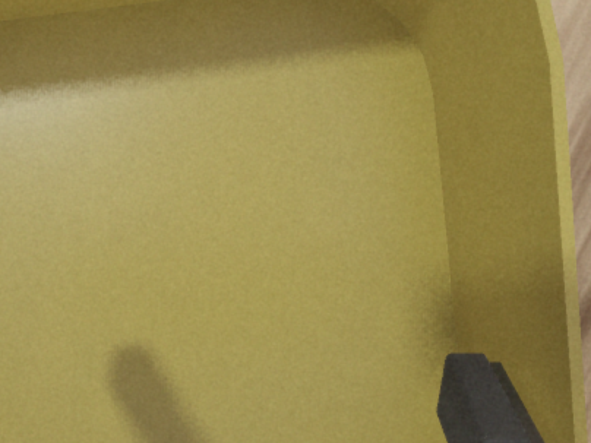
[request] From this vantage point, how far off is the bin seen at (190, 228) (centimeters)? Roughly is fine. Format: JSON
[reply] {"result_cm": 21}
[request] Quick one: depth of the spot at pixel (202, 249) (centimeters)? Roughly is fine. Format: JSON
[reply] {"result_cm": 21}
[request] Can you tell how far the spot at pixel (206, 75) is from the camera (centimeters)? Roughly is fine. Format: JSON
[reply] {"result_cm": 21}
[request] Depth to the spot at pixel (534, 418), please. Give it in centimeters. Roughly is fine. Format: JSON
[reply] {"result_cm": 17}
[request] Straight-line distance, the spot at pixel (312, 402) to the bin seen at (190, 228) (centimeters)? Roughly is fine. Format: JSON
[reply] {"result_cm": 8}
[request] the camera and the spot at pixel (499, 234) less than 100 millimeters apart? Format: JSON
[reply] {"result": false}
